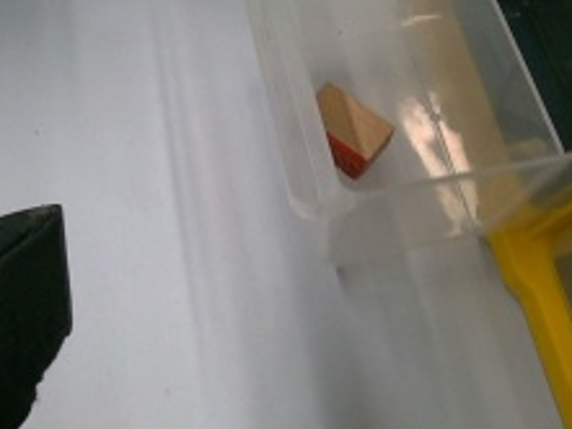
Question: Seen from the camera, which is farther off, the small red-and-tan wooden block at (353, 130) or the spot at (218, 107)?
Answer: The spot at (218, 107)

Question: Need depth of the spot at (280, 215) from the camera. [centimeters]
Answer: 25.6 centimeters

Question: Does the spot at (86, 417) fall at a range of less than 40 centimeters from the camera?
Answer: Yes

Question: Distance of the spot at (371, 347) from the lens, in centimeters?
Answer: 23.9 centimeters

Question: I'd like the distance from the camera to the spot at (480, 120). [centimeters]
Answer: 20.3 centimeters

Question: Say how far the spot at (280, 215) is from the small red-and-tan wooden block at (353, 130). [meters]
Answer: 0.053 meters

